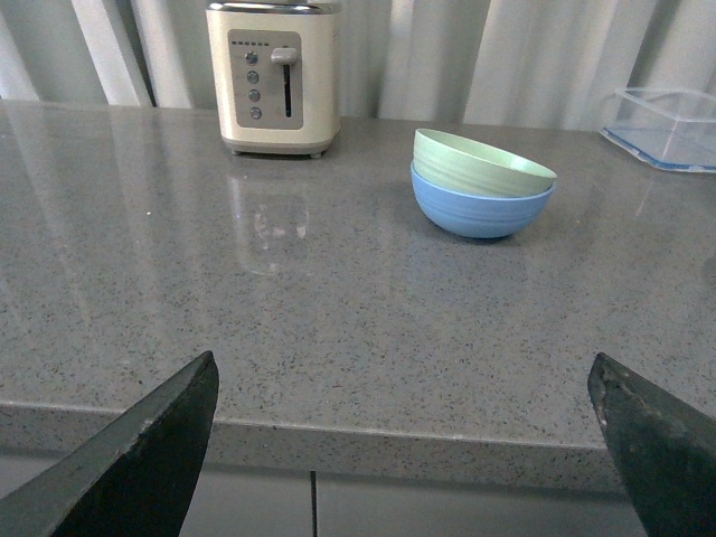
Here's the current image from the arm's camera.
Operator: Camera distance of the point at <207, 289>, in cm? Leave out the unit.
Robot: 34.0
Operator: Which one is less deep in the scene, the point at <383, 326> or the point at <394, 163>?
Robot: point at <383, 326>
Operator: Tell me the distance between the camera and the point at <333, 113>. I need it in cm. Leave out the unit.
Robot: 58.6
